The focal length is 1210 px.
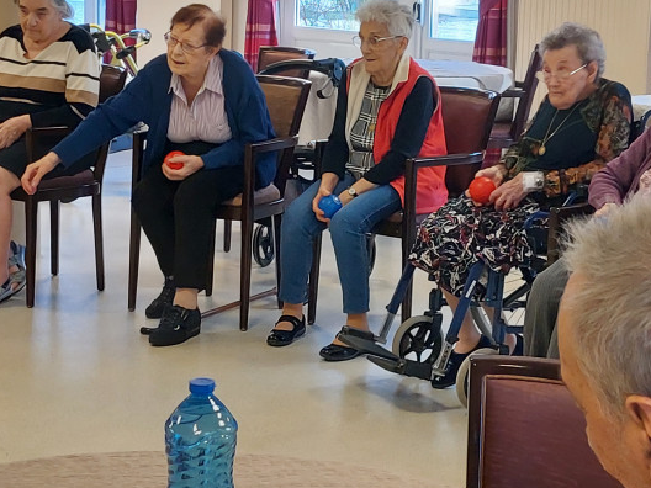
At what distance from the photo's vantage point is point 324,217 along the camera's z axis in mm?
4193

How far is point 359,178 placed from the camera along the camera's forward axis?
435 centimetres

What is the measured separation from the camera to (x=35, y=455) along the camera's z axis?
327 centimetres

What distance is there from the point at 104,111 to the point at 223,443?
124 inches

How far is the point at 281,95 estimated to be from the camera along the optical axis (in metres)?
4.63

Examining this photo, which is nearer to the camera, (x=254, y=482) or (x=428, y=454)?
(x=254, y=482)

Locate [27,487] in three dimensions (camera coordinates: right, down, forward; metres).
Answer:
(-0.37, 0.30, 1.50)

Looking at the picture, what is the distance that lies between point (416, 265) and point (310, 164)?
186 centimetres

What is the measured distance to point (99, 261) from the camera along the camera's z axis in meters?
4.81

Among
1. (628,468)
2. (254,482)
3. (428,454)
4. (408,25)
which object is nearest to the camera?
(628,468)

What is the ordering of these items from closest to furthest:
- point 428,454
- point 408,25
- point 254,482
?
1. point 254,482
2. point 428,454
3. point 408,25

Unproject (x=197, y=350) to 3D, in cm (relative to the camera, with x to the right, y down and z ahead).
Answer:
(-44, 37, 419)

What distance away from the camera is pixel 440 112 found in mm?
4292

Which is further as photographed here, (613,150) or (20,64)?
(20,64)

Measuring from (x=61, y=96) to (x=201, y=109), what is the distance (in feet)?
2.46

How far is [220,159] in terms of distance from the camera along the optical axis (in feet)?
14.1

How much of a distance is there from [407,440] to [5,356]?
1.46 m

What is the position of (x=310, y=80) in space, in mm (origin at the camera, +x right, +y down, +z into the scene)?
(-62, -659, 4850)

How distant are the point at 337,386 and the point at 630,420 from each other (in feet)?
9.46

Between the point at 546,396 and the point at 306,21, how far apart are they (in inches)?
285

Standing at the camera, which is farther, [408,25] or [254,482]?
[408,25]

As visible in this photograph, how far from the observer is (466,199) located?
3.90 m

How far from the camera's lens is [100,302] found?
471 cm
